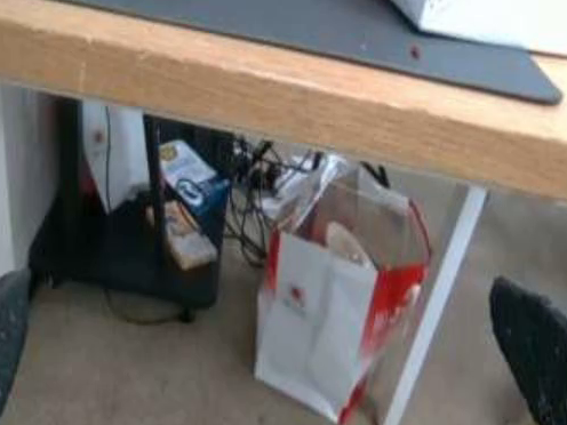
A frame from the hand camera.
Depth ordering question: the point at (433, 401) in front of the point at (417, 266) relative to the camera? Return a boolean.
false

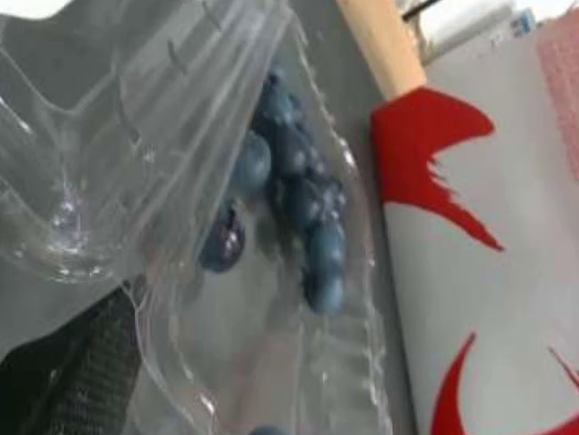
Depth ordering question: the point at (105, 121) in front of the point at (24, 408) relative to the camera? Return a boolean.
false

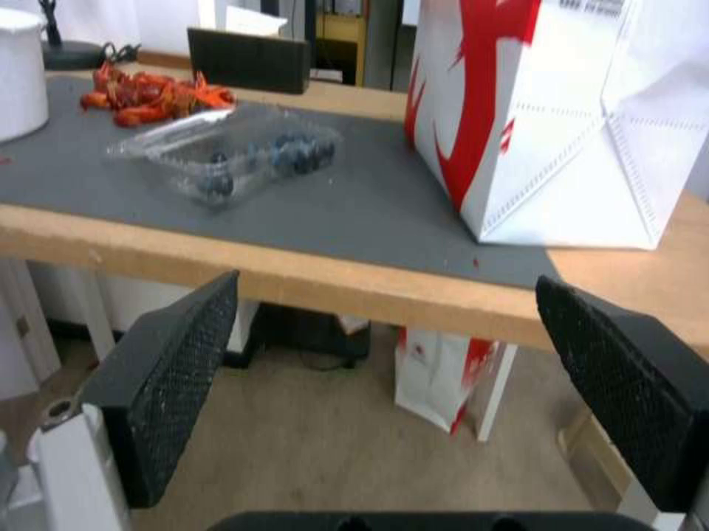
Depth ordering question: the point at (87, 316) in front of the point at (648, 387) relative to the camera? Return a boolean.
false

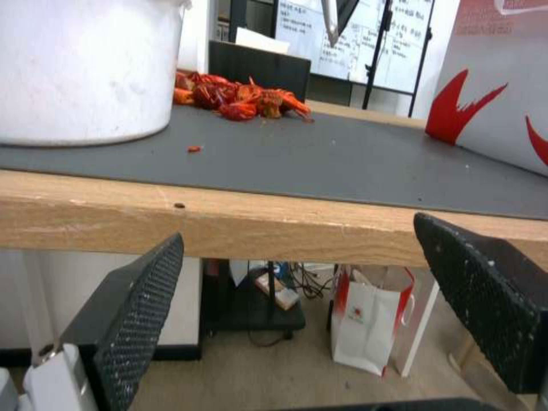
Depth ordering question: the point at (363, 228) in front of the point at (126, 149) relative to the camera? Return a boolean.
true

